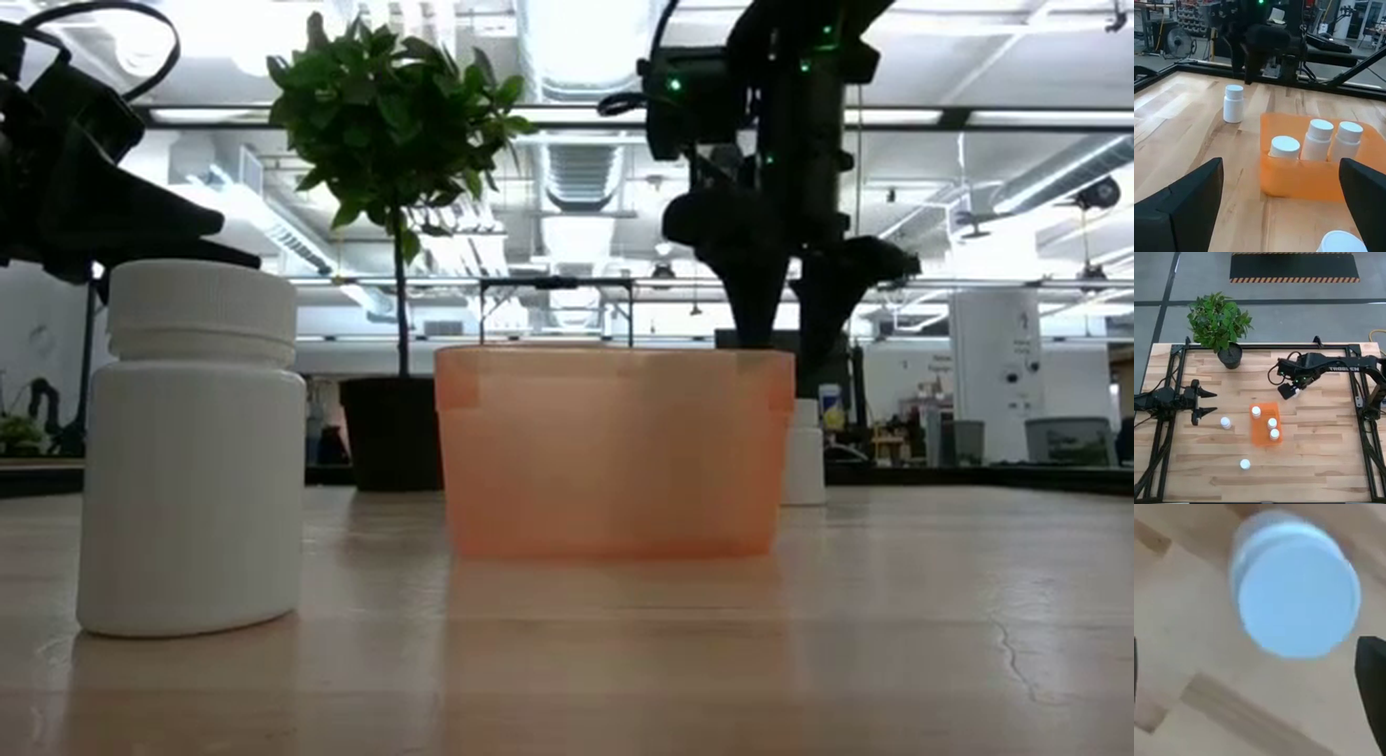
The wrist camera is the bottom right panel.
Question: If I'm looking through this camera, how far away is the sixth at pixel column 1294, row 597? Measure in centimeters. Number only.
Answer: 13.8

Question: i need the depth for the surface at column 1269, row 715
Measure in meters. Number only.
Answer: 0.225

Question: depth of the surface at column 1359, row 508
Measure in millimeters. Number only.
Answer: 194

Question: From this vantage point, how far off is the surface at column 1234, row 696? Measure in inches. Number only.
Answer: 8.6

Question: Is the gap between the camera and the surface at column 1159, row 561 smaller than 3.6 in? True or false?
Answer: false

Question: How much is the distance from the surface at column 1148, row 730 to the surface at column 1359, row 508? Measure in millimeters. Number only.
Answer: 146

